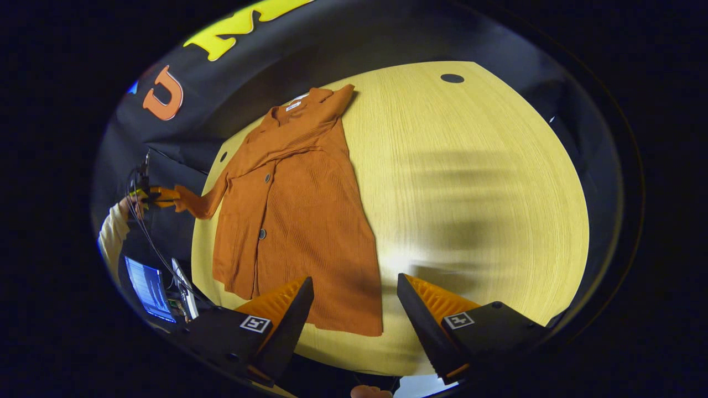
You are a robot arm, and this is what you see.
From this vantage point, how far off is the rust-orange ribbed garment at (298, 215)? 26.7 cm
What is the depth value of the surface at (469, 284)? 14.4 cm
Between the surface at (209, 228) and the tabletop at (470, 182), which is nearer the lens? The tabletop at (470, 182)
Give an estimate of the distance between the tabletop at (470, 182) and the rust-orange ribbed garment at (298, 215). 24.8 cm
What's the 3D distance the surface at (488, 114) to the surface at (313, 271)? 38.4 cm
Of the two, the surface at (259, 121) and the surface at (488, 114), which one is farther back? The surface at (259, 121)
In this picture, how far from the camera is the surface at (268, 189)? 31.8 cm
